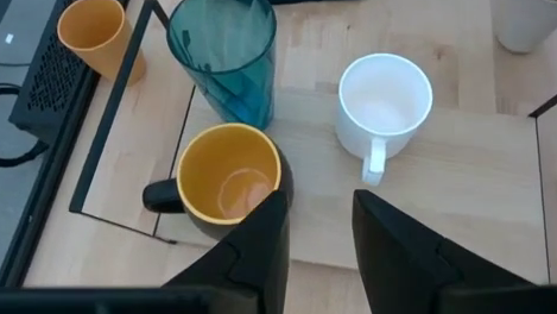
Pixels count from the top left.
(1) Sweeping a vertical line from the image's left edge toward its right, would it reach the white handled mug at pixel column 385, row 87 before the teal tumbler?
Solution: no
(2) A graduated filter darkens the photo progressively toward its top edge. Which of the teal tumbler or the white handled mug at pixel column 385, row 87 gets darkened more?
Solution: the teal tumbler
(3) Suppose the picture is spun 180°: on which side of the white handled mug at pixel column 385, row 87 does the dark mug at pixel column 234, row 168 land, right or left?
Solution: right
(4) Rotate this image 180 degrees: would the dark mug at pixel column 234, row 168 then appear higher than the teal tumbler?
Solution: yes
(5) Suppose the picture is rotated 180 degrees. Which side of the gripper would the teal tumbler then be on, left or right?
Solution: right
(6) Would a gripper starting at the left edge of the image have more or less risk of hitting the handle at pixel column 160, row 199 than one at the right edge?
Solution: more
